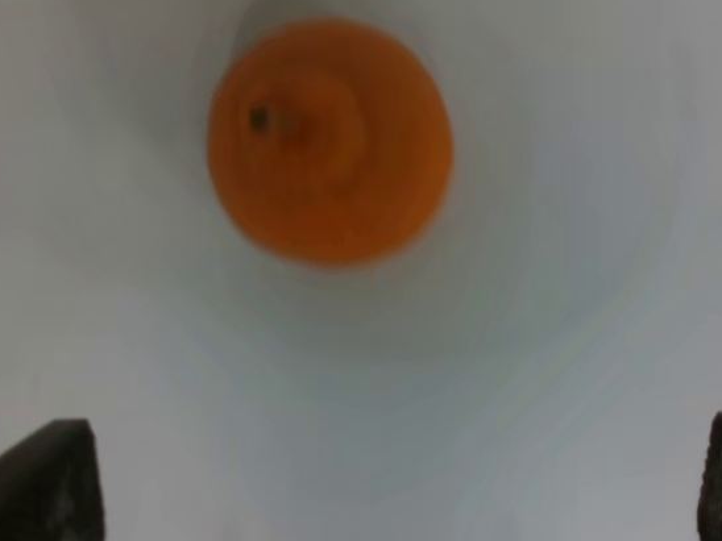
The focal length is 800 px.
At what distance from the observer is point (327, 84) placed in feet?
0.772

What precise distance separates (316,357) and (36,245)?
0.112 m

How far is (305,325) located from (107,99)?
11.3cm

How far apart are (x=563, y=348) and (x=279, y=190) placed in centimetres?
12.3

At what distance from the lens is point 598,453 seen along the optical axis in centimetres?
29.1

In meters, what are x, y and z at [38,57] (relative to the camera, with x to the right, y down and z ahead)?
(-0.121, -0.080, 0.307)

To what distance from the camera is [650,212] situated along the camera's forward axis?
29.6 centimetres

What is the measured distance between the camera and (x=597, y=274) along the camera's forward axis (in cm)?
29.5

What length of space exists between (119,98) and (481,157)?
138 millimetres

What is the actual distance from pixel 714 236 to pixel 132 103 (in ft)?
0.727

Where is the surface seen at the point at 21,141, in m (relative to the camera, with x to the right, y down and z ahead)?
(-0.127, -0.048, 0.304)

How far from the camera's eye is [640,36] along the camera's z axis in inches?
11.88

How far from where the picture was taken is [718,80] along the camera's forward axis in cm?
30.0

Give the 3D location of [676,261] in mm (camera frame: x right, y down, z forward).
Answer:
(116, -3, 295)

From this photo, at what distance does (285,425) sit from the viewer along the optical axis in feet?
0.967

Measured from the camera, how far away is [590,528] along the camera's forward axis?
0.951ft

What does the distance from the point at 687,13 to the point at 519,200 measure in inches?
3.73

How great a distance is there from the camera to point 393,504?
0.292 meters
